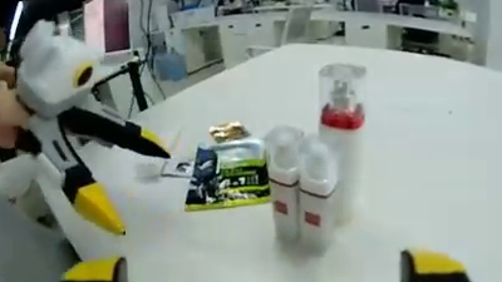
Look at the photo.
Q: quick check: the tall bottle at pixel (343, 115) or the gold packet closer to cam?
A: the tall bottle
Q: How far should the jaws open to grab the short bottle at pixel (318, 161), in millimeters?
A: 29 mm
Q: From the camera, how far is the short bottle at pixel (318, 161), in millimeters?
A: 201 mm
